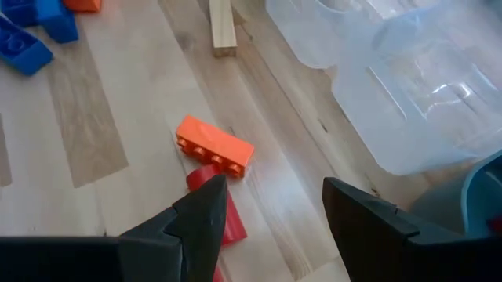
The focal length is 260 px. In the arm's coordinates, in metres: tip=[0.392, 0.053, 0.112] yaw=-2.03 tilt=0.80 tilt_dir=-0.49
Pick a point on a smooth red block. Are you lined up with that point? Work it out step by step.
Smooth red block: at (234, 233)
Where the gripper would land, going straight down: (262, 223)
Offset right in the picture ≈ -0.022 m
Offset up in the picture ≈ -0.012 m
Picture right, in the arm's axes = (cos(yaw), sin(yaw)) = (cos(-2.03), sin(-2.03)) = (-0.443, -0.896)
Picture up, in the arm's axes = (-sin(yaw), cos(yaw)) = (0.896, -0.443)
Move = offset right * picture right + offset up * picture up = -0.022 * (-0.443, -0.896) + (-0.012) * (0.896, -0.443) = (-0.001, 0.025) m
Target = tip + move = (0.392, 0.053) + (-0.001, 0.025) = (0.391, 0.078) m
Length of the move = sqrt((-0.001)^2 + 0.025^2) = 0.025 m
Lined up (within 0.02 m)? 0.025 >= 0.02, so no
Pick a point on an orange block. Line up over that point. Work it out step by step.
Orange block: at (208, 144)
Where the gripper would land, going straight down: (262, 223)
Offset right in the picture ≈ -0.045 m
Offset up in the picture ≈ 0.055 m
Picture right, in the arm's axes = (cos(yaw), sin(yaw)) = (cos(-2.03), sin(-2.03)) = (-0.443, -0.896)
Picture up, in the arm's axes = (-sin(yaw), cos(yaw)) = (0.896, -0.443)
Move = offset right * picture right + offset up * picture up = -0.045 * (-0.443, -0.896) + 0.055 * (0.896, -0.443) = (0.069, 0.016) m
Target = tip + move = (0.392, 0.053) + (0.069, 0.016) = (0.461, 0.069) m
Length of the move = sqrt(0.069^2 + 0.016^2) = 0.071 m
Lined up to begin with (within 0.02 m)? 0.071 >= 0.02, so no
